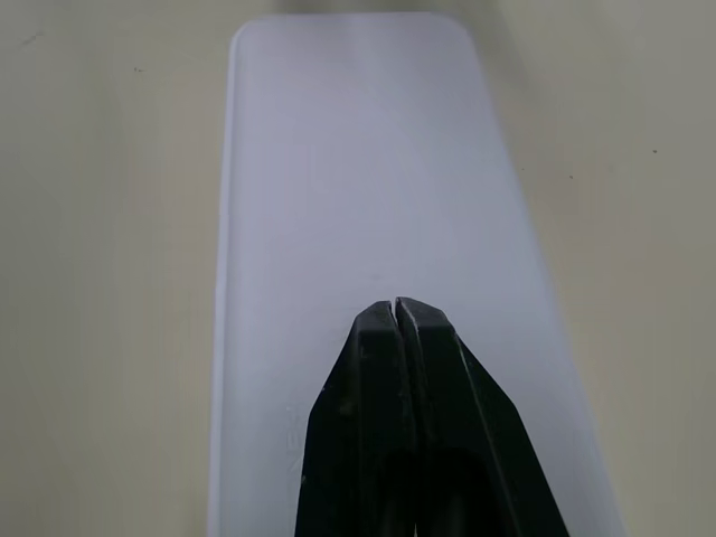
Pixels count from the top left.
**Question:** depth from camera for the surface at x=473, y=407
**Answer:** 6.3 centimetres.

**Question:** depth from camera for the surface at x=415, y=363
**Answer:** 7.0 centimetres.

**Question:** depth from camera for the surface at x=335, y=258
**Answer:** 12.4 centimetres.

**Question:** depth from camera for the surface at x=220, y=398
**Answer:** 11.0 centimetres.

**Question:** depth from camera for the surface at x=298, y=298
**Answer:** 11.9 centimetres.

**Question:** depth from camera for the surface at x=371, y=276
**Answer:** 12.2 centimetres.

